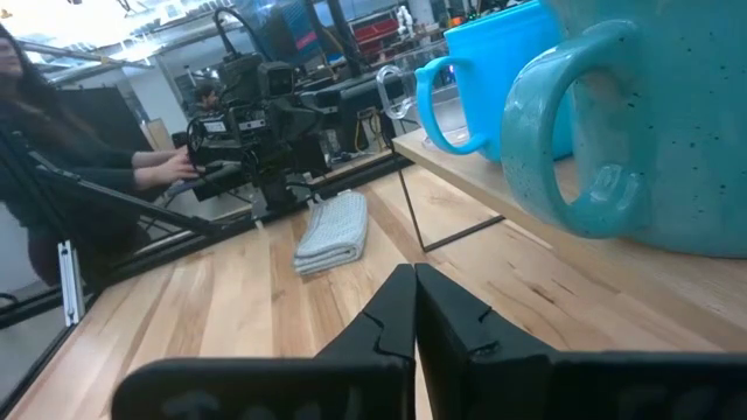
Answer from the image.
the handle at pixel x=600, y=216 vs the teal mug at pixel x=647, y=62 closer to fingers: the handle
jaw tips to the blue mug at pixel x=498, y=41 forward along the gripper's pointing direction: 12 cm
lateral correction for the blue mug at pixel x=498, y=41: right
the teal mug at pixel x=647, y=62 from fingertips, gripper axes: 7 cm right, then 6 cm up, then 2 cm forward
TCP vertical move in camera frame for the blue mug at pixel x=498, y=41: up
